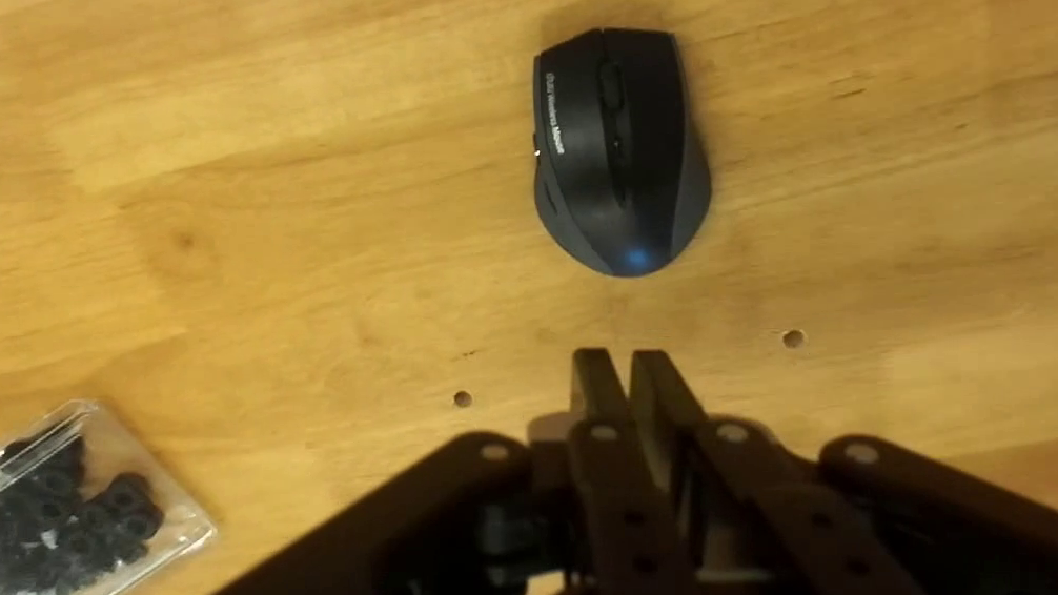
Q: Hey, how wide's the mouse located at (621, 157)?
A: 6 centimetres or so.
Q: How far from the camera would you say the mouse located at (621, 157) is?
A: Approximately 28 centimetres.
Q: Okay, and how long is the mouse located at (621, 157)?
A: Maybe 9 centimetres.
